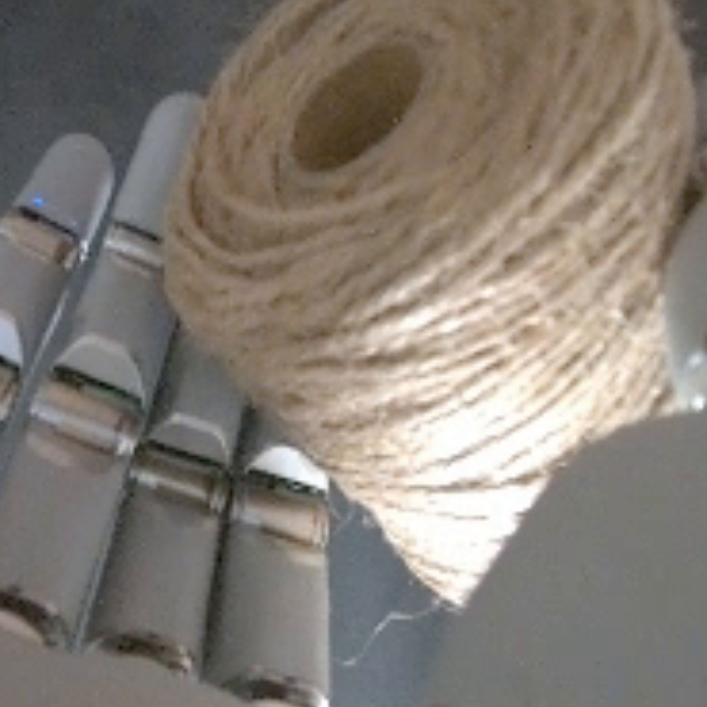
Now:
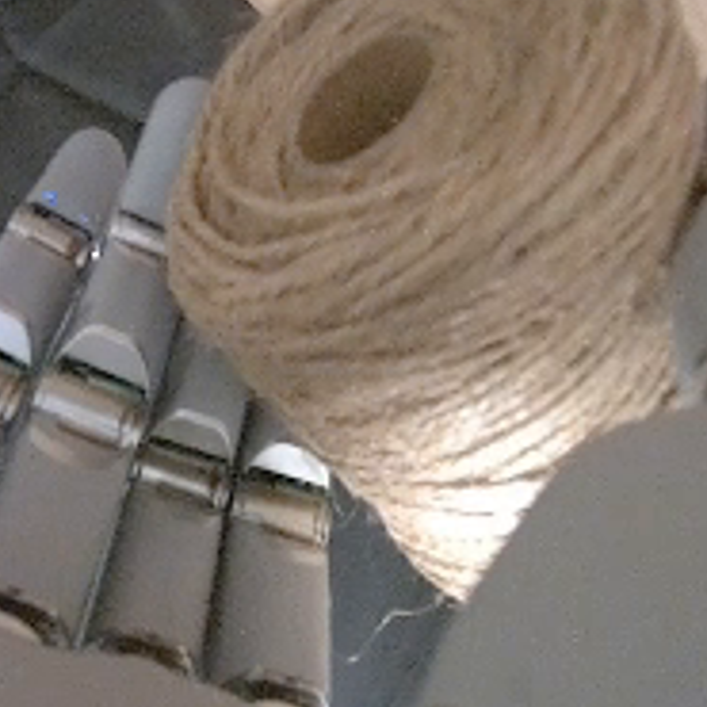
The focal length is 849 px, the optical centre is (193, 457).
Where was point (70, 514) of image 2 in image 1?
moved
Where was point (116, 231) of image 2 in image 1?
moved
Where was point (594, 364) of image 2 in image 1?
moved
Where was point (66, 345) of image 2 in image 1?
moved
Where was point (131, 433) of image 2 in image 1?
moved
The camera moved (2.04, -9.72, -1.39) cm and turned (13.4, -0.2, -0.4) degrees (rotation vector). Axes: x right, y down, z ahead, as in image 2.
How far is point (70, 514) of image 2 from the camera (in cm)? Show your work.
In image 1: it moved, so can't triangulate
Depth ~ 10.7 cm
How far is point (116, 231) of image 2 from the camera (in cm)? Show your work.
In image 1: it moved, so can't triangulate
Depth ~ 13.0 cm
